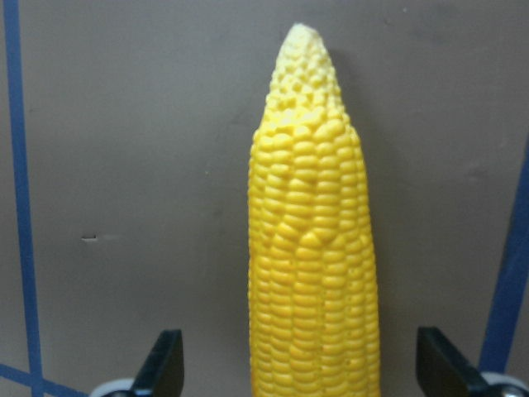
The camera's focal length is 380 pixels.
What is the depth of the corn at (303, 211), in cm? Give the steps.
Real size ≈ 4.1 cm
Opposite edges: (248, 213), (368, 209)
Apparent size = sqrt((368 - 248)^2 + (213 - 209)^2) = 120 px
Distance = focal length * real size / apparent size = 380 * 4.1 / 120 = 13.0 cm
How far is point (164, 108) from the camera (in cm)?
17.3
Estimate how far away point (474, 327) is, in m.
0.150
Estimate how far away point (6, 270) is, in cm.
22.3
